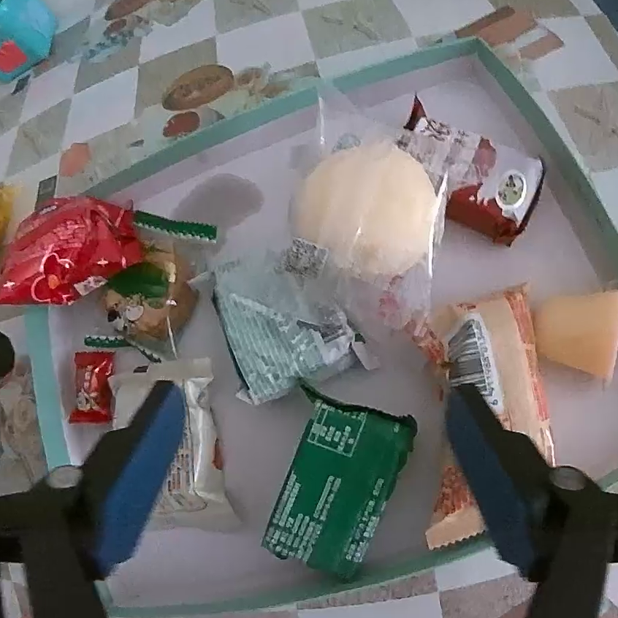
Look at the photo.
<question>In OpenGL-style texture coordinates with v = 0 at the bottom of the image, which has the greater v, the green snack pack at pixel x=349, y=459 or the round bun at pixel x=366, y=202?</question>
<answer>the round bun</answer>
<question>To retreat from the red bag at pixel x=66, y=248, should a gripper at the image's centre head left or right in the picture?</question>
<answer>right</answer>
